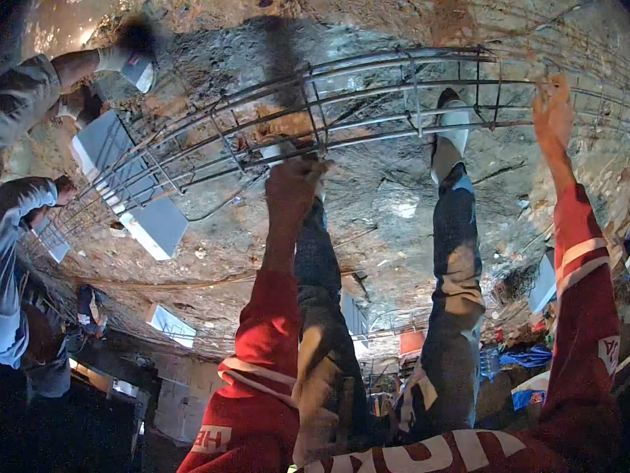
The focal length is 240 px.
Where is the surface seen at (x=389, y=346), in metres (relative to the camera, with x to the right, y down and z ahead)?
(0.748, 1.137, 2.218)

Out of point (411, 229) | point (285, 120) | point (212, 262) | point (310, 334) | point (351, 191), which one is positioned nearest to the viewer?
point (310, 334)

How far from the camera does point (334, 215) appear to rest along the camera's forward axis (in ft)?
3.012

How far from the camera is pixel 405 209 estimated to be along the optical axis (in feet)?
2.854

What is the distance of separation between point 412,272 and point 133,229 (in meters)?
1.324

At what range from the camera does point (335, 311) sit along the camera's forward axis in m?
0.513

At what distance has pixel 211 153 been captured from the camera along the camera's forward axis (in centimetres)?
71.7

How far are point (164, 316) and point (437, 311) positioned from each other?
2373 millimetres

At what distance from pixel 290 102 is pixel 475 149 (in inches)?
23.39

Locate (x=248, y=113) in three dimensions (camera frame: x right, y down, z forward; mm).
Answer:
(-203, -362, 636)

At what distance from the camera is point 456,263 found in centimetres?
45.8

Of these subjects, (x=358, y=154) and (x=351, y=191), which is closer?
(x=358, y=154)

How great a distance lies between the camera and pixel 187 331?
6.264ft

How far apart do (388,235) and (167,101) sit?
992mm

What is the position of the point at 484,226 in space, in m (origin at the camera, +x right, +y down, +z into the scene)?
(0.766, -0.040, 0.902)

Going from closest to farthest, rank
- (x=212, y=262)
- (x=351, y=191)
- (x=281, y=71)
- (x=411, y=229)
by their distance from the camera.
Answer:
(x=281, y=71), (x=351, y=191), (x=411, y=229), (x=212, y=262)

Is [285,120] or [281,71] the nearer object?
[281,71]

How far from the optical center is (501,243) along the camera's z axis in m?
0.958

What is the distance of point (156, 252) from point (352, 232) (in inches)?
31.98

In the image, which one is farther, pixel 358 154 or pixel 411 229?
pixel 411 229

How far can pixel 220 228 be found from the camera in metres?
1.009

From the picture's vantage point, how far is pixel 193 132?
658mm

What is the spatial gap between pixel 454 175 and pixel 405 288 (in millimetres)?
936
